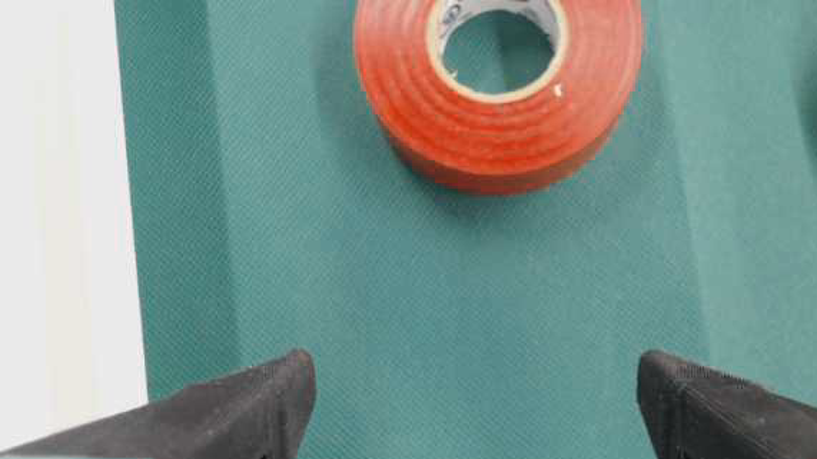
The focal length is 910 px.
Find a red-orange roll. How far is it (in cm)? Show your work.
Pixel: (517, 142)
Endpoints: (368, 97), (628, 97)
Apparent size = 628 - 368 = 260 px
Real size ≈ 6.6 cm
Distance from the camera = focal length × real size / apparent size = 910 × 6.6 / 260 = 23.1 cm
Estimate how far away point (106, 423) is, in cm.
12.0
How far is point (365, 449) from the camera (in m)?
0.24
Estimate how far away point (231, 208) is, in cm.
24.9
